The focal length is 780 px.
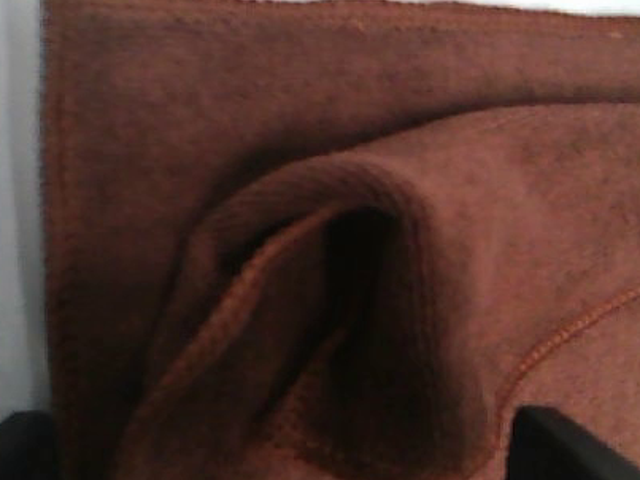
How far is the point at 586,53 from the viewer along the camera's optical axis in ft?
0.596

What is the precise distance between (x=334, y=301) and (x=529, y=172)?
52 millimetres

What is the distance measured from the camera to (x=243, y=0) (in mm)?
134

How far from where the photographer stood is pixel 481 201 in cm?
13.8

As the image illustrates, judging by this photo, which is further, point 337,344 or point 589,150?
point 589,150

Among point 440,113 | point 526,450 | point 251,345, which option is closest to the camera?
point 526,450

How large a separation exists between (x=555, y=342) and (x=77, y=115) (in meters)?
0.117

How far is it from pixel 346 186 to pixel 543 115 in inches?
2.70

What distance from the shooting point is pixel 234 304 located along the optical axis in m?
0.124

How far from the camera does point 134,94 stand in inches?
4.88

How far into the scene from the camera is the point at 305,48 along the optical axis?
0.141 m

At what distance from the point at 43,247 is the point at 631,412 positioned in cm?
15.1

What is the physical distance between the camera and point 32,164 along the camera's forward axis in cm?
11.8

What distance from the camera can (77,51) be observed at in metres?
0.118

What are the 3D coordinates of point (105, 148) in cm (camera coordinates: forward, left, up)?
(12.1, 3.3, 1.4)

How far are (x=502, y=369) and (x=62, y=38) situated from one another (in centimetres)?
11.1

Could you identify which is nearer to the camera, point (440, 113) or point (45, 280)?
point (45, 280)

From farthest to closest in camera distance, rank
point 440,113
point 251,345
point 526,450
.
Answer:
point 440,113, point 251,345, point 526,450

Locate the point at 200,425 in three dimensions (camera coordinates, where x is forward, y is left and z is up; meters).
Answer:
(0.130, 0.020, -0.031)

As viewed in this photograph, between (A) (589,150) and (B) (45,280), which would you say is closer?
(B) (45,280)

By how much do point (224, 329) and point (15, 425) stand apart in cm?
3.4

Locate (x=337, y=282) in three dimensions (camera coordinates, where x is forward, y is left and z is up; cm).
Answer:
(14.0, -0.3, -0.8)

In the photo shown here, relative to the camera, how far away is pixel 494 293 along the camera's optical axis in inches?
6.24
